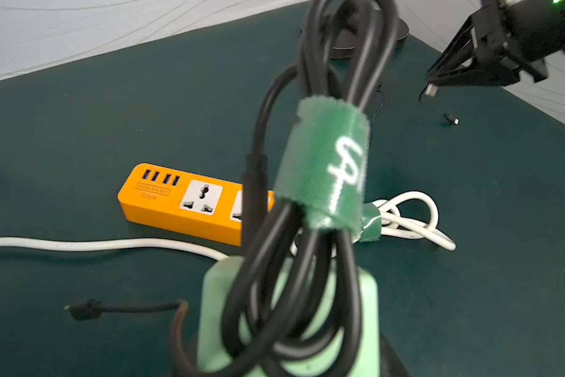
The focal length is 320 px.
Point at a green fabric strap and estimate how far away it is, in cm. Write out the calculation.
Location: (324, 159)
Edges: (313, 229), (337, 99)
Size in the image = sqrt((337 - 313)^2 + (229 - 99)^2) = 132 px
Actual size: about 2.7 cm
Distance from the camera = focal length * actual size / size in the image = 320 * 2.7 / 132 = 6.5 cm
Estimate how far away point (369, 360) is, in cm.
7.3
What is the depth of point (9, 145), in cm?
37.0
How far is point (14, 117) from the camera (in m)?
0.396
